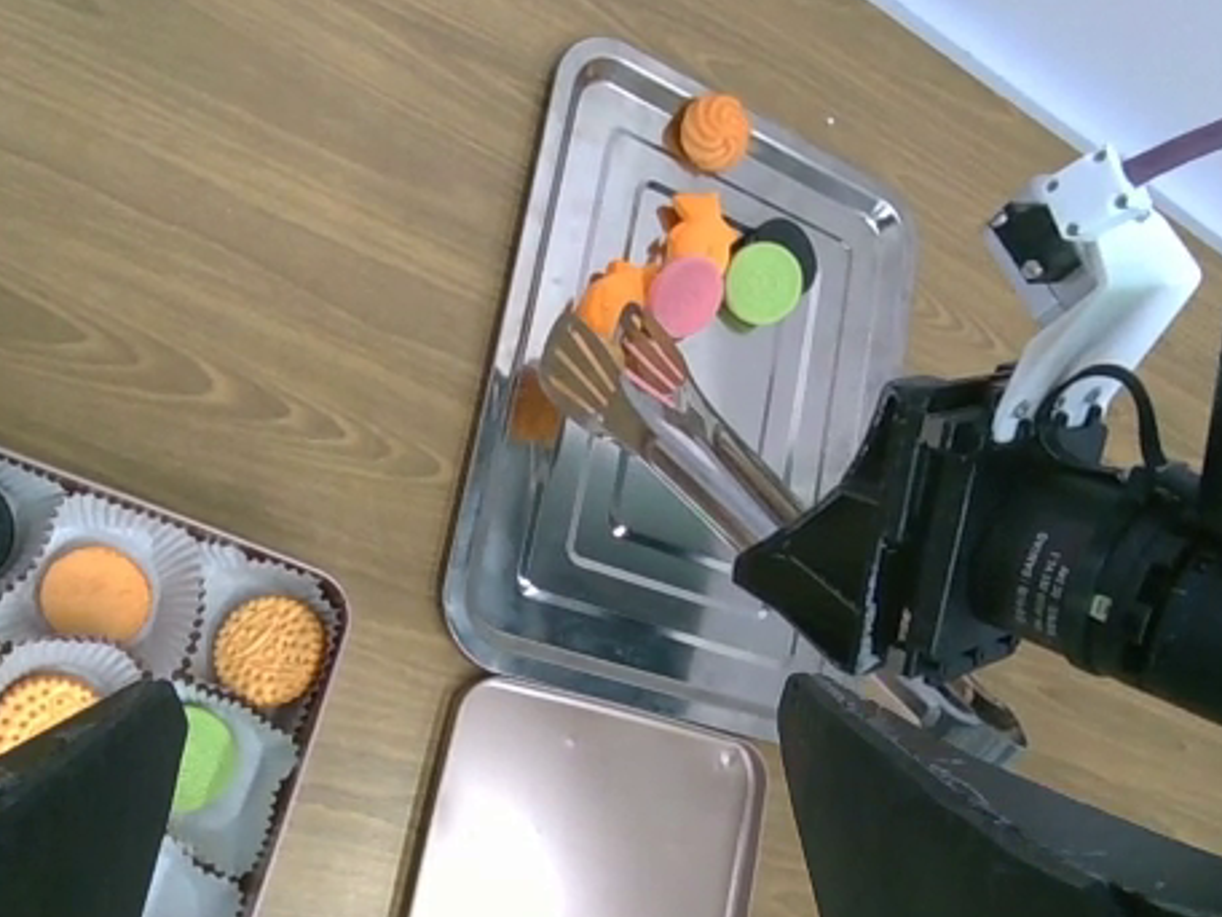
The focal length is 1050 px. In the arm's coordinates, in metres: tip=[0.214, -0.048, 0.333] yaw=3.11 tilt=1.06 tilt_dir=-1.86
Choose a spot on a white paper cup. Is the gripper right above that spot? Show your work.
White paper cup: at (191, 915)
Spot straight below the gripper: (177, 704)
Offset right in the image ≈ 0.005 m
Offset up in the image ≈ -0.086 m
Image right, in the arm's axes = (cos(yaw), sin(yaw)) = (cos(3.11), sin(3.11)) = (-1.000, 0.032)
Image up, in the arm's axes = (-sin(yaw), cos(yaw)) = (-0.032, -1.000)
Move = offset right × image right + offset up × image up = 0.005 × (-1.000, 0.032) + (-0.086) × (-0.032, -1.000) = (-0.002, 0.086) m
Goal = tip + move = (0.214, -0.048) + (-0.002, 0.086) = (0.212, 0.038) m
Distance to move = √((-0.002)² + 0.086²) = 0.086 m
Lined up (within 0.02 m)? 0.086 ≥ 0.02, so no
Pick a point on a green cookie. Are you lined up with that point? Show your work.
Green cookie: at (207, 754)
Spot straight below the gripper: (177, 704)
Offset right in the image ≈ 0.011 m
Offset up in the image ≈ -0.022 m
Image right, in the arm's axes = (cos(yaw), sin(yaw)) = (cos(3.11), sin(3.11)) = (-1.000, 0.032)
Image up, in the arm's axes = (-sin(yaw), cos(yaw)) = (-0.032, -1.000)
Move = offset right × image right + offset up × image up = 0.011 × (-1.000, 0.032) + (-0.022) × (-0.032, -1.000) = (-0.010, 0.022) m
Goal = tip + move = (0.214, -0.048) + (-0.010, 0.022) = (0.204, -0.026) m
Distance to move = √((-0.010)² + 0.022²) = 0.024 m
Lined up (within 0.02 m)? 0.024 ≥ 0.02, so no
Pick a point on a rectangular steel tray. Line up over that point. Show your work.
Rectangular steel tray: at (590, 583)
Spot straight below the gripper: (177, 704)
Offset right in the image ≈ 0.204 m
Offset up in the image ≈ 0.060 m
Image right, in the arm's axes = (cos(yaw), sin(yaw)) = (cos(3.11), sin(3.11)) = (-1.000, 0.032)
Image up, in the arm's axes = (-sin(yaw), cos(yaw)) = (-0.032, -1.000)
Move = offset right × image right + offset up × image up = 0.204 × (-1.000, 0.032) + 0.060 × (-0.032, -1.000) = (-0.206, -0.053) m
Goal = tip + move = (0.214, -0.048) + (-0.206, -0.053) = (0.008, -0.101) m
Distance to move = √((-0.206)² + (-0.053)²) = 0.213 m
Already lined up (within 0.02 m)? 0.213 ≥ 0.02, so no
